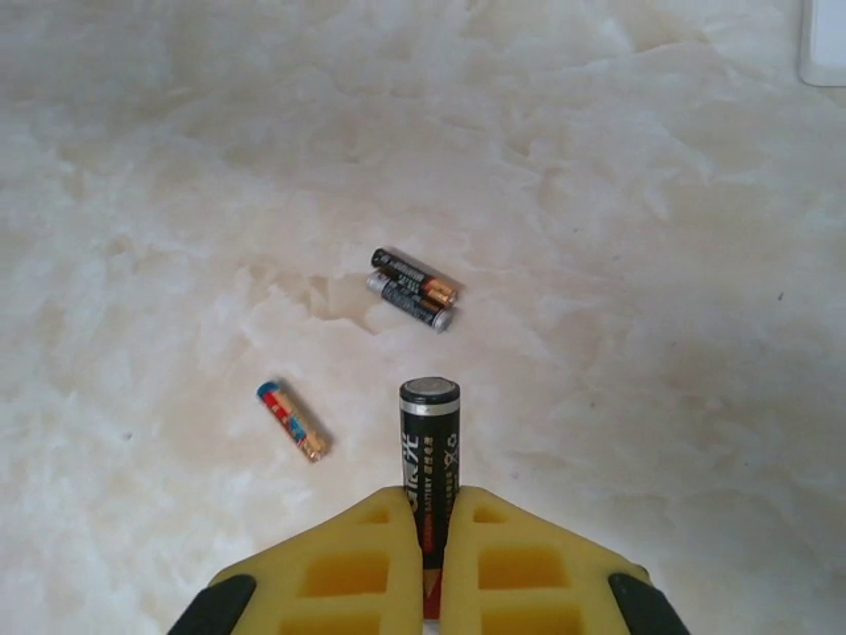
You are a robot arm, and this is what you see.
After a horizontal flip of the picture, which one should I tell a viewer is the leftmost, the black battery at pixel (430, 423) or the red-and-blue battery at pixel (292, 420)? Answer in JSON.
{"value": "the black battery"}
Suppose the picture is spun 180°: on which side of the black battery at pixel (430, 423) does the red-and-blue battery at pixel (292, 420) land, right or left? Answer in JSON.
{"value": "right"}
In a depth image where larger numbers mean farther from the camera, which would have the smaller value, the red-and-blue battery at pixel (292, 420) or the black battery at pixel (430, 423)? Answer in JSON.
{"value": "the black battery"}
